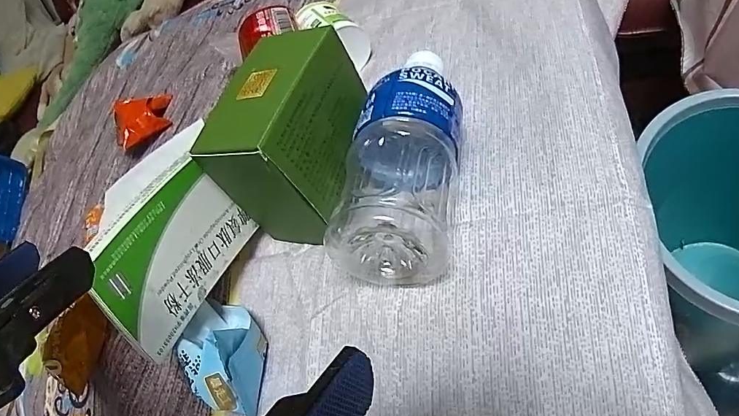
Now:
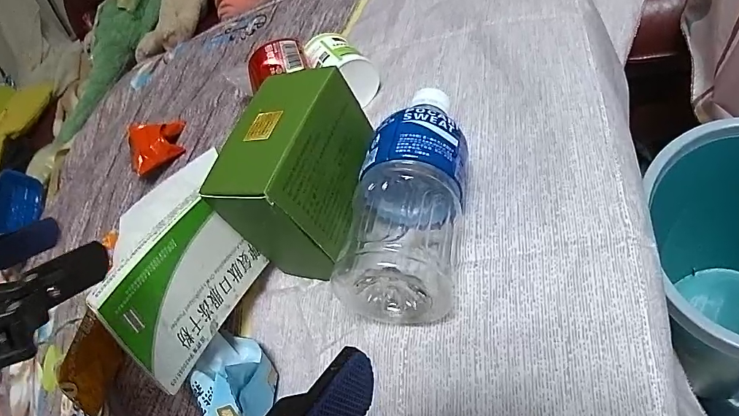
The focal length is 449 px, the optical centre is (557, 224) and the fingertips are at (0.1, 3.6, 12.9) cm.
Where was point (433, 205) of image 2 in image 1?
[428, 166]
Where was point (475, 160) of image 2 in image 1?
[469, 123]
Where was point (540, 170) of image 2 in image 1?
[535, 132]
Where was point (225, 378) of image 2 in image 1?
[213, 344]
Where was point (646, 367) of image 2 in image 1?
[646, 326]
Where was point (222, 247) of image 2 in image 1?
[211, 210]
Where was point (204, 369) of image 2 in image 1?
[192, 338]
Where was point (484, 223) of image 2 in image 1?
[479, 184]
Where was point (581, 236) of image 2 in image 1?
[577, 195]
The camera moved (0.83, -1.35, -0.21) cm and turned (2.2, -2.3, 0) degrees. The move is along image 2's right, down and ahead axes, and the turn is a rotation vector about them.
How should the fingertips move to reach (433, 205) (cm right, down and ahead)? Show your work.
Match in image 1: (428, 166)
Lens distortion: too large to triangulate
Depth by eye ≈ 23.7 cm
Right of the camera ≈ -6.8 cm
Down from the camera ≈ -1.0 cm
From the fingertips = (right, down, depth) − fingertips = (-6.8, -1.0, 23.7) − (0.1, 3.6, 12.9) = (-6.9, -4.6, 10.8) cm
If I closed now, would that point be between the fingertips? no
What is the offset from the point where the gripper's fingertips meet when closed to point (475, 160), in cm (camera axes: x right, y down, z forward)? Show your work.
Match in image 1: (469, 123)
Lens distortion: too large to triangulate
Depth by eye ≈ 30.5 cm
Right of the camera = (x − centre x) × depth ÷ focal length = (475 − 557) × 30.5 ÷ 449 = -5.6 cm
Down from the camera = (y − centre y) × depth ÷ focal length = (160 − 224) × 30.5 ÷ 449 = -4.3 cm
From the fingertips = (right, down, depth) − fingertips = (-5.6, -4.3, 30.5) − (0.1, 3.6, 12.9) = (-5.7, -7.9, 17.6) cm
If I closed now, would that point be between the fingertips? no
